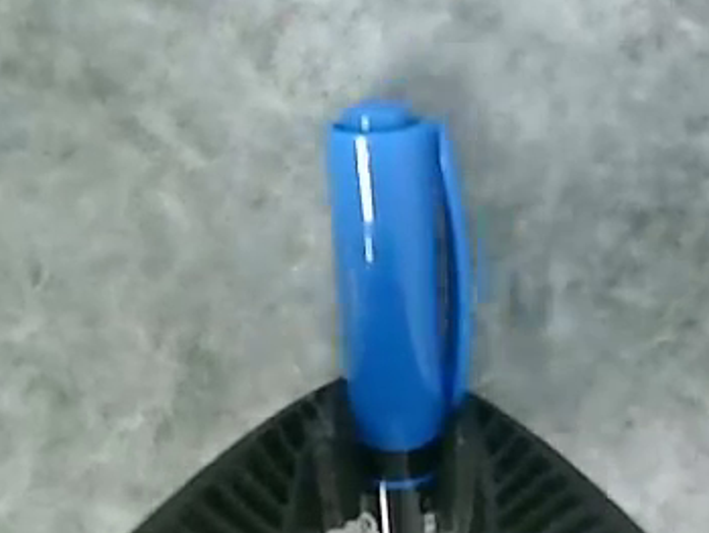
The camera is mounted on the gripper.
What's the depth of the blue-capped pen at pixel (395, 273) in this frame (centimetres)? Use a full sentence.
The blue-capped pen at pixel (395, 273) appears at a camera distance of 10.8cm.
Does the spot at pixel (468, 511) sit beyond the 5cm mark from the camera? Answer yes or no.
yes
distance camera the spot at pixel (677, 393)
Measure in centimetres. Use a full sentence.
Measured from the camera, the spot at pixel (677, 393) is 12.2cm away.
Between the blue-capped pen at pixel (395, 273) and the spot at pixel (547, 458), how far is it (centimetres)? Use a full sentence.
The 3D distance between the spot at pixel (547, 458) and the blue-capped pen at pixel (395, 273) comes to 2.9cm.
